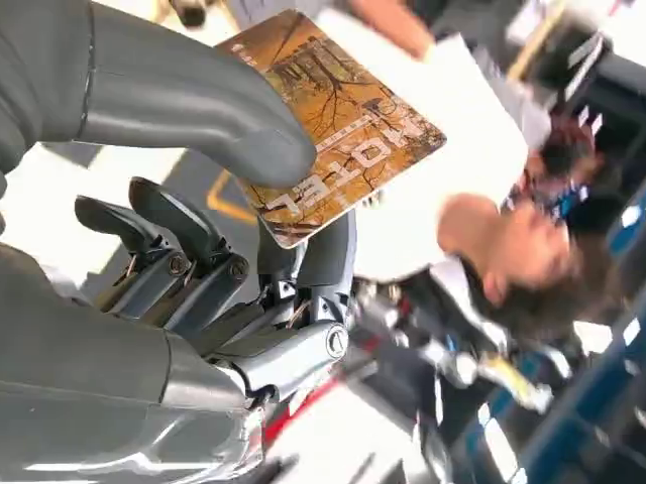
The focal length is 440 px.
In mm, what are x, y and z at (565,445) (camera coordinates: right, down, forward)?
(1518, 1276, 2760)

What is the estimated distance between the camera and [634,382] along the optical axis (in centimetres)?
272.2

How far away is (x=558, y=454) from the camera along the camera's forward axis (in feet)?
9.058

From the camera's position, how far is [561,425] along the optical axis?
2793 millimetres

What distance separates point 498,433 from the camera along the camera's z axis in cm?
292.3

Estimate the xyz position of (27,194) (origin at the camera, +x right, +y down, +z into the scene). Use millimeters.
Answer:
(-272, -44, 389)

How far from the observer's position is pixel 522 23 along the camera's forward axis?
2471 millimetres

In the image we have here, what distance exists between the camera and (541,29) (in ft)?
8.012

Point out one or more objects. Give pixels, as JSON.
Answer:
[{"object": "card", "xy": [352, 132]}]

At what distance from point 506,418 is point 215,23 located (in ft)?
10.304

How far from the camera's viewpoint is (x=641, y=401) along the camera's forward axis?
2672mm

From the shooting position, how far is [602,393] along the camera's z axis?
2753 mm
